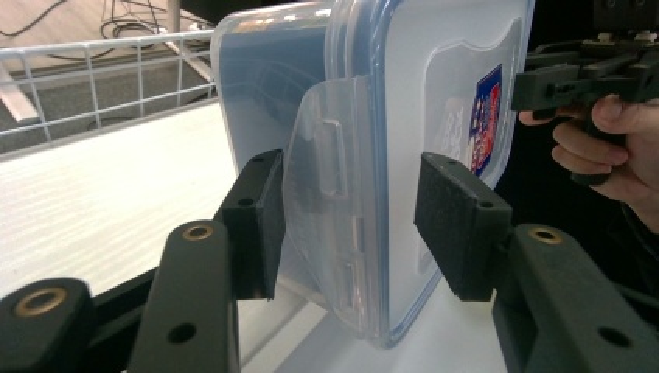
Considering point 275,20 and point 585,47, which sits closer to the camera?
point 275,20

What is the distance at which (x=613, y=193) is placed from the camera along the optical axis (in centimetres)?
27.1

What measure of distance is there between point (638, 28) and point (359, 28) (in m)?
0.24

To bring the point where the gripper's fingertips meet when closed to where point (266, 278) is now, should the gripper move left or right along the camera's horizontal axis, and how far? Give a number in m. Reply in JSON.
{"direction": "left", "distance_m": 0.026}

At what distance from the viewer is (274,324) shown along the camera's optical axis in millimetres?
337

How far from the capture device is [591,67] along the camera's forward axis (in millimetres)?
208

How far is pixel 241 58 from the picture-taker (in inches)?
5.85

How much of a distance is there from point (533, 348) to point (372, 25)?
3.43 inches

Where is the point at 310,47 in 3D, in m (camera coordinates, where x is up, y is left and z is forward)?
(0.048, 0.007, 0.115)

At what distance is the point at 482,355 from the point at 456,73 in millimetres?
375

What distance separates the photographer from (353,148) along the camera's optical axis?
117 millimetres

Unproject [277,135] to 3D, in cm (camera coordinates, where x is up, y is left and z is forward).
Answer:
(2.3, 2.4, 15.5)

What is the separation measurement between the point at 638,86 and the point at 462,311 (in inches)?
13.05

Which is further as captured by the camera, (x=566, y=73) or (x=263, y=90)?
(x=566, y=73)

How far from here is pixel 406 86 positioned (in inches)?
5.02

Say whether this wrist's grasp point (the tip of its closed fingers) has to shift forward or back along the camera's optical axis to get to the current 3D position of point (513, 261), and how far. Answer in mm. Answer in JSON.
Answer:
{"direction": "back", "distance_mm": 39}

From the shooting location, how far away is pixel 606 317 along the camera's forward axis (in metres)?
0.05

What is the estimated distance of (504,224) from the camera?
82mm

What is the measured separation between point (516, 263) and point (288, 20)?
109mm

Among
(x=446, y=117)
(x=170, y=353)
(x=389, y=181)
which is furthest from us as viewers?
(x=446, y=117)

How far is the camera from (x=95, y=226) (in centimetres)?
35.5

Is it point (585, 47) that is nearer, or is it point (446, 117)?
point (446, 117)

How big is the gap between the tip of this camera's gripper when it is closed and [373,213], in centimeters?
1.8

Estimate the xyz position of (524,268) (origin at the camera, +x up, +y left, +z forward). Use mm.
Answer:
(-16, -39, 68)

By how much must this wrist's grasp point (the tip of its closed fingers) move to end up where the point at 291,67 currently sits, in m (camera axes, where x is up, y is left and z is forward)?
(0.047, 0.024, 0.017)

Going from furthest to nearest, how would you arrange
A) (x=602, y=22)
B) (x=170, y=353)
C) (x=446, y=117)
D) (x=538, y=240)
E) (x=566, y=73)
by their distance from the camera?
(x=602, y=22)
(x=566, y=73)
(x=446, y=117)
(x=538, y=240)
(x=170, y=353)
